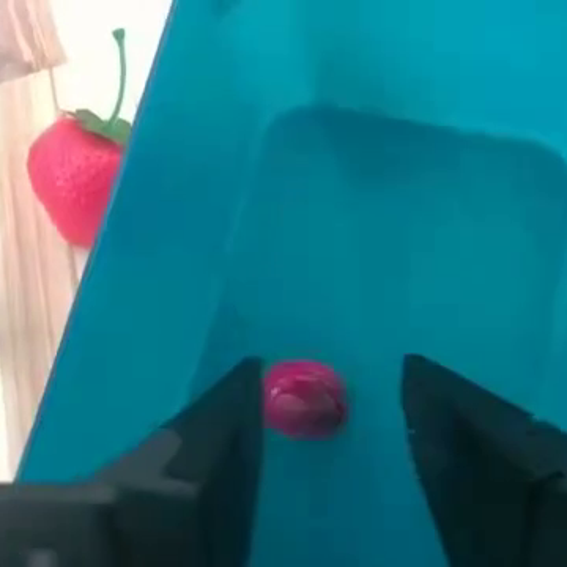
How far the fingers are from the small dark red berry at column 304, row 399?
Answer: The small dark red berry at column 304, row 399 is 40 mm away.
